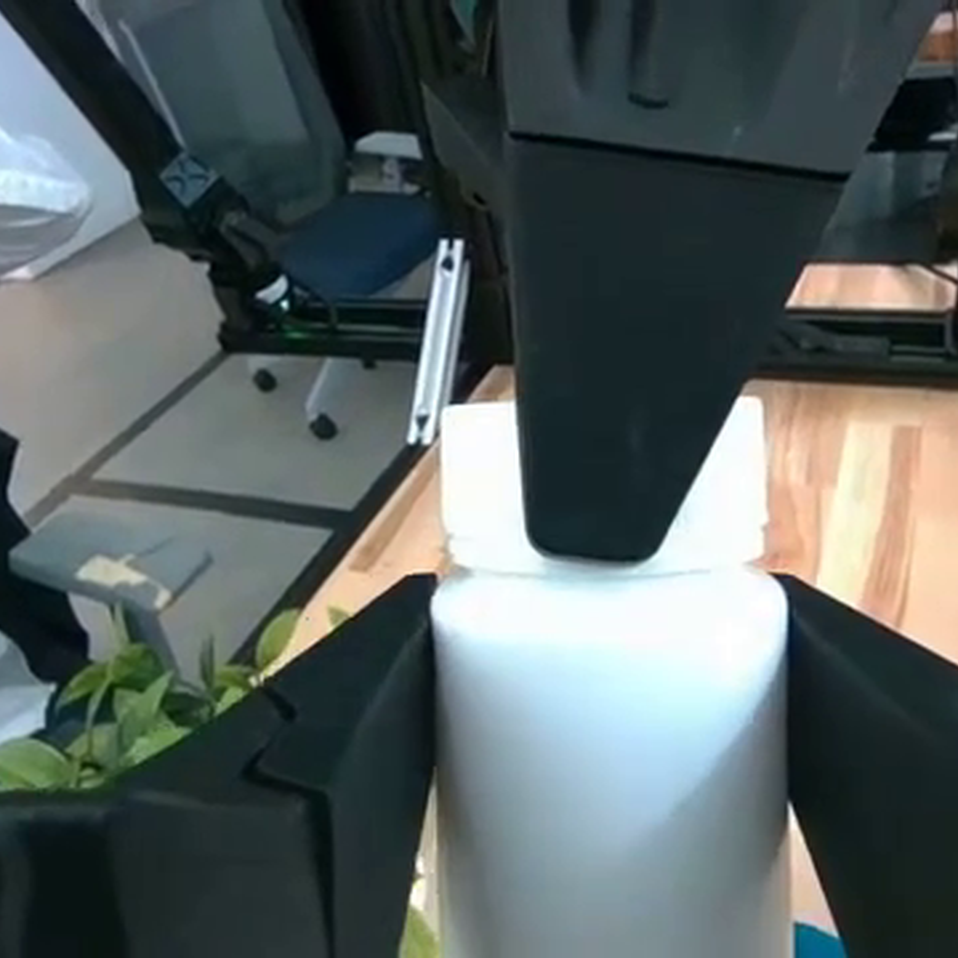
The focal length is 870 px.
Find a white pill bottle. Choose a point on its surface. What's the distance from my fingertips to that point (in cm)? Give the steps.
Where the fingertips would meet: pixel (619, 619), depth ≈ 10.9 cm
White pill bottle: pixel (613, 703), depth ≈ 8.2 cm
Ahead = object depth − fingertip depth = 8.2 − 10.9 = -2.7 cm
Right of the fingertips ≈ -0.3 cm
Down from the fingertips ≈ 0.3 cm
Total distance = √(ahead² + right² + down²) = √((-2.7)² + (-0.3)² + 0.3²) = 2.7 cm
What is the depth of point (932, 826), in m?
0.069
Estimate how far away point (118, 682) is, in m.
0.267
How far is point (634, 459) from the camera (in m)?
0.073
